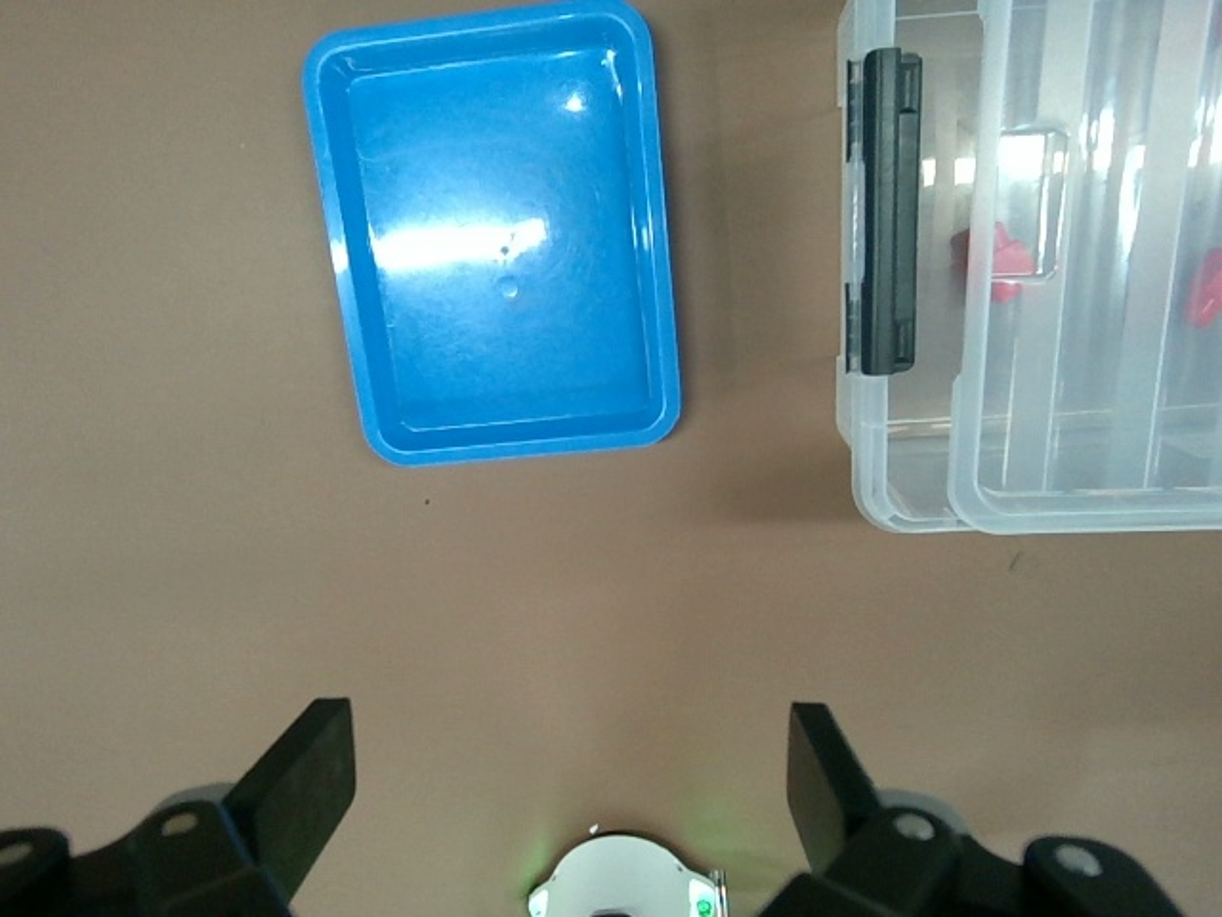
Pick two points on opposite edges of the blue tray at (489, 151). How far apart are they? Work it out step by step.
Actual size ≈ 26.2 cm
Opposite edges: (332, 251), (665, 217)
Apparent size = √((665 - 332)² + (251 - 217)²) = 335 px
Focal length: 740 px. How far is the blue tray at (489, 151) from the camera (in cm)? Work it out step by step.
Distance = focal length × actual size / apparent size = 740 × 26.2 / 335 = 57.9 cm
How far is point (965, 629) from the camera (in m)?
0.666
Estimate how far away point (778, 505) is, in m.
0.644
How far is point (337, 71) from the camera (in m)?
0.557
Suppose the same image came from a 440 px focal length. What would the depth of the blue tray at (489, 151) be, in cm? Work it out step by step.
Distance = focal length × actual size / apparent size = 440 × 26.2 / 335 = 34.4 cm
